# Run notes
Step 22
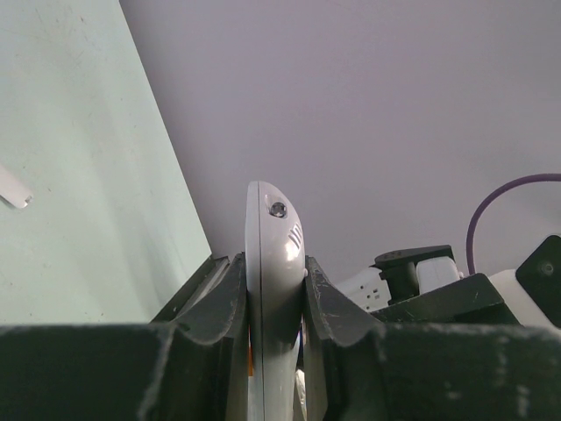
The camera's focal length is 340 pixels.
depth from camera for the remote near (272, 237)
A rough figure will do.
Around 4in.
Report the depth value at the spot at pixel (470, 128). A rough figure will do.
Around 29in.
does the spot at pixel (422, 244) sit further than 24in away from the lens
Yes.
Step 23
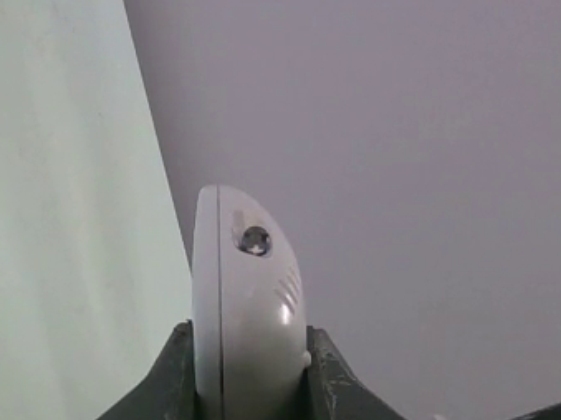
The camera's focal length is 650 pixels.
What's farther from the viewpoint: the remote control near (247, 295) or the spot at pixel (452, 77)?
The spot at pixel (452, 77).
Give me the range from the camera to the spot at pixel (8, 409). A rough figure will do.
Around 15in.
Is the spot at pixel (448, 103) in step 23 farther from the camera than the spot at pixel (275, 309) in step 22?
Yes.
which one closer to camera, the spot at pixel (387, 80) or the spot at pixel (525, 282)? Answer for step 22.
The spot at pixel (525, 282).
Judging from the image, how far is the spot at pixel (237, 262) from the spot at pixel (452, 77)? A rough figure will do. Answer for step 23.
Around 28in.
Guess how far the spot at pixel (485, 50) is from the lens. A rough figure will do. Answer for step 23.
Around 30in.
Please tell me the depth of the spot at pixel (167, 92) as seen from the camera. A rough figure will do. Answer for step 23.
Around 33in.
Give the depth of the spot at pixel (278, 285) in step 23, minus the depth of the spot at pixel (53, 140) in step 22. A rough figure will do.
-12in.
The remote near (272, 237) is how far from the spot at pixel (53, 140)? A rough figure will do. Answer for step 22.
Around 16in.
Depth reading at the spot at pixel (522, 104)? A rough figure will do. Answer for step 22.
Around 28in.
